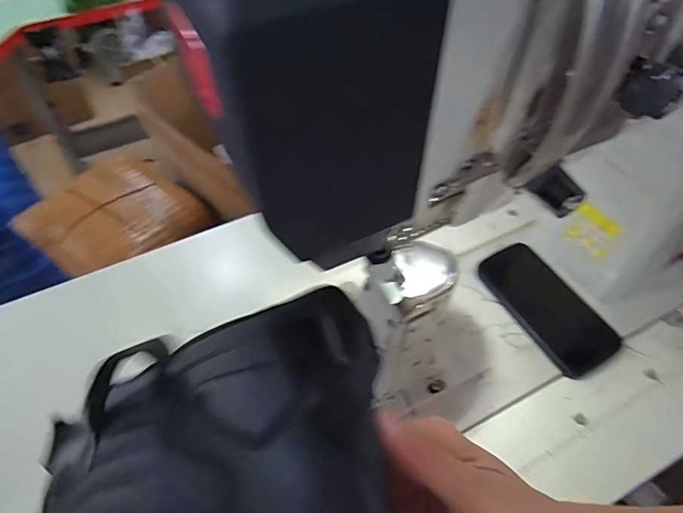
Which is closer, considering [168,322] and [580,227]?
[580,227]

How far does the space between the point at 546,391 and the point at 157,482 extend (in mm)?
413

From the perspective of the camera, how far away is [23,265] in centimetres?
129.6

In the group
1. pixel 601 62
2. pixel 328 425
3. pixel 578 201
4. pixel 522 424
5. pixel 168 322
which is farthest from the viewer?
pixel 168 322

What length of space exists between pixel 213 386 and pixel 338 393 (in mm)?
56

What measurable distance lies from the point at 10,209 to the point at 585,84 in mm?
1453

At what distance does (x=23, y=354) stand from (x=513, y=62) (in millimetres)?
610

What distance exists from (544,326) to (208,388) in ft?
1.387

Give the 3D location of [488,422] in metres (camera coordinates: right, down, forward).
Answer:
(0.145, 0.163, 0.458)

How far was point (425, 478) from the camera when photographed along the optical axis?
0.213 m

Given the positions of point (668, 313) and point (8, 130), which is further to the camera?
point (8, 130)

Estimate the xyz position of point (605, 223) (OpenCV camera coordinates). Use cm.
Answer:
(27.7, -3.4, 48.8)

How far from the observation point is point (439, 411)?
46.5cm

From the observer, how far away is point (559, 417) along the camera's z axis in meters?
0.460

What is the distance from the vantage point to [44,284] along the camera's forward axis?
1351 mm

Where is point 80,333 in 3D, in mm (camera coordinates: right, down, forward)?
(-318, 94, 566)

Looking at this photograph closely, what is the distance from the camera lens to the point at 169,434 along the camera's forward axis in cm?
19.4

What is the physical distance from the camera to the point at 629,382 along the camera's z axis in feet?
1.556

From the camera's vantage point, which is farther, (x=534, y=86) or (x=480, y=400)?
(x=480, y=400)

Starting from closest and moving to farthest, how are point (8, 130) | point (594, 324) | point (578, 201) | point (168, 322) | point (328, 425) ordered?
point (328, 425) < point (578, 201) < point (594, 324) < point (168, 322) < point (8, 130)

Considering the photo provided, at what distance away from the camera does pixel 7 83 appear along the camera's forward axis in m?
1.468

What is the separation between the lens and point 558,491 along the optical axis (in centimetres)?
41.5

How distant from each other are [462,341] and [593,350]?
0.138m
